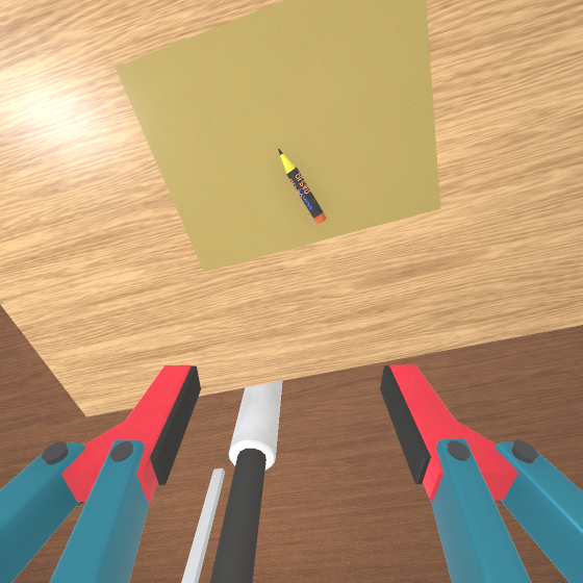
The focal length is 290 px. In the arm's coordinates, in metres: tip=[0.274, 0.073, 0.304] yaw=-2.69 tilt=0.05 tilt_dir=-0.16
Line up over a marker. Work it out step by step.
Marker: pixel (303, 189)
Spot straight below the gripper: (299, 215)
Error right in the picture ~ 0.005 m
Error up in the picture ~ 0.032 m
Picture right, in the arm's axes = (cos(yaw), sin(yaw)) = (cos(-2.69), sin(-2.69)) = (-0.900, -0.436)
Picture up, in the arm's axes = (-sin(yaw), cos(yaw)) = (0.436, -0.900)
Move = error right * picture right + error up * picture up = 0.005 * (-0.900, -0.436) + 0.032 * (0.436, -0.900) = (0.009, -0.031) m
Target = tip + move = (0.274, 0.073) + (0.009, -0.031) = (0.283, 0.042) m
Distance to move = sqrt(0.009**2 + (-0.031)**2) = 0.032 m
Lined up to begin with (within 0.02 m)? 0.032 >= 0.02, so no
